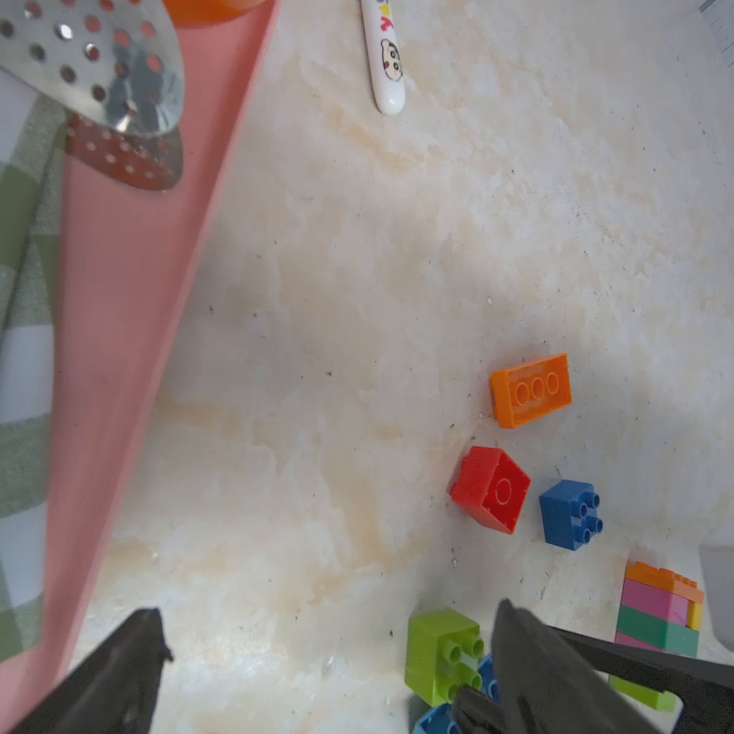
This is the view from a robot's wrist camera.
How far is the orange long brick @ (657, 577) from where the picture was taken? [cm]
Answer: 30.7 centimeters
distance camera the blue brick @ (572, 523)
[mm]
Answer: 252 millimeters
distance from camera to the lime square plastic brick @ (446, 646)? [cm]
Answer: 19.1 centimeters
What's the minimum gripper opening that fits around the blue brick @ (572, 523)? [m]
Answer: 0.034 meters
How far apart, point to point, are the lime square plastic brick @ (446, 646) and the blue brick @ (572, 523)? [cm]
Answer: 11.9 centimeters
